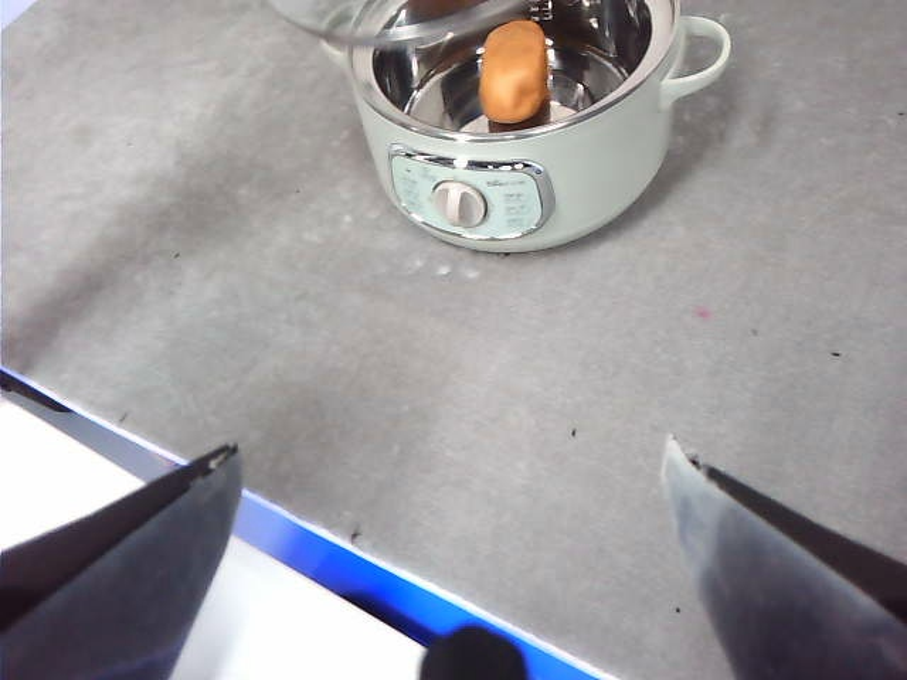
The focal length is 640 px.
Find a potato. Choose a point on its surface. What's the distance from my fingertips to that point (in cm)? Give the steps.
Where the fingertips would meet: at (464, 461), depth: about 13.4 cm
Potato: at (516, 70), depth: about 48.2 cm
Forward = object depth - fingertip depth = 48.2 - 13.4 = 34.8 cm
Right of the fingertips: about 3.9 cm
Down from the fingertips: about -22.7 cm
Distance = sqrt(forward^2 + right^2 + down^2) = sqrt(34.8^2 + 3.9^2 + (-22.7)^2) = 41.7 cm
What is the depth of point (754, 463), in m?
0.410
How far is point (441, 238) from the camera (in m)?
0.510
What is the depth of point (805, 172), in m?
0.517
